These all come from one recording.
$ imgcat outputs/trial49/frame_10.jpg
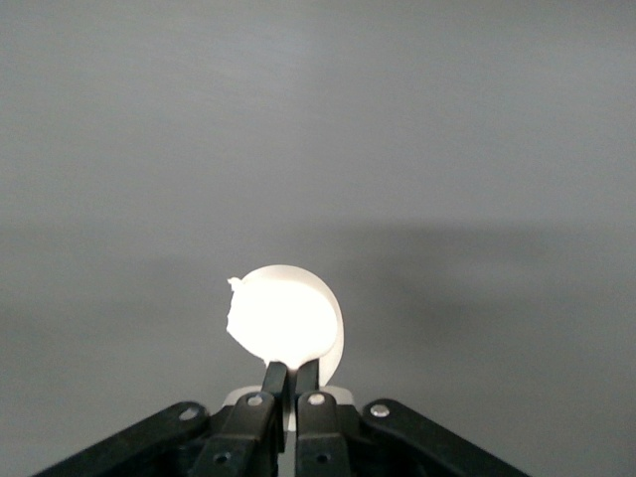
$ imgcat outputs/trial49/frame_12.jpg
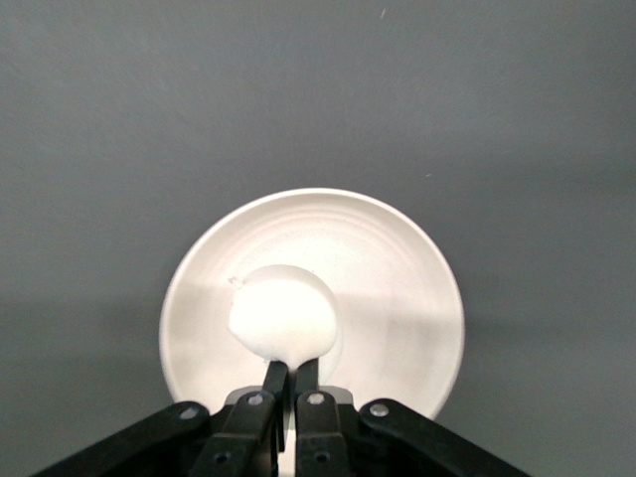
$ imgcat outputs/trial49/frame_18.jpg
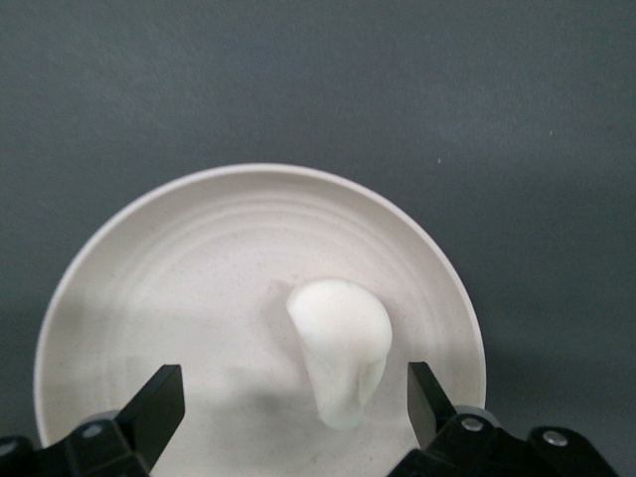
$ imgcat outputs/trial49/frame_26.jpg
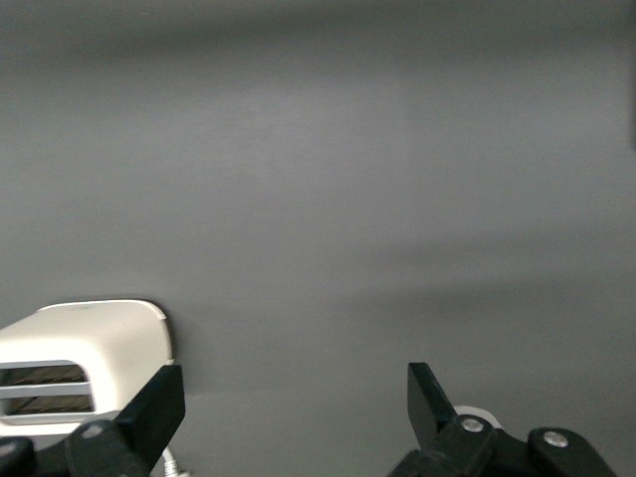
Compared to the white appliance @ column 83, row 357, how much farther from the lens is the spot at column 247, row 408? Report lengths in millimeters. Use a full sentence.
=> Measured from the camera, the spot at column 247, row 408 sits behind the white appliance @ column 83, row 357 by 189 mm.
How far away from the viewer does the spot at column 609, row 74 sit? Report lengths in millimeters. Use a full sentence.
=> In camera coordinates, the spot at column 609, row 74 has a depth of 505 mm.
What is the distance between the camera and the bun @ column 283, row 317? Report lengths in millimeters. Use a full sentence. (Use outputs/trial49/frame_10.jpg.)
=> Measured from the camera, the bun @ column 283, row 317 is 156 mm away.
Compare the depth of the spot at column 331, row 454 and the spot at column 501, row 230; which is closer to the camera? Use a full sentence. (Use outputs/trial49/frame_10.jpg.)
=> Weighing the spot at column 331, row 454 against the spot at column 501, row 230 for camera distance, the nearer is the spot at column 331, row 454.
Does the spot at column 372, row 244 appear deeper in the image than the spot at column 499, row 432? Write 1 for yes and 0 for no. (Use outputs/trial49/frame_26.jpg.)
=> 1
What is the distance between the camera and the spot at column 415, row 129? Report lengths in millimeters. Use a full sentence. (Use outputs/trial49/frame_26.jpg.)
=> The spot at column 415, row 129 has a depth from the camera of 539 mm.
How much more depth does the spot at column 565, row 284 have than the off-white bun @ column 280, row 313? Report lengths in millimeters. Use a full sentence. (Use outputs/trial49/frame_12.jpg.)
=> Subtracting the depth of the off-white bun @ column 280, row 313 from that of the spot at column 565, row 284 gives 131 mm.
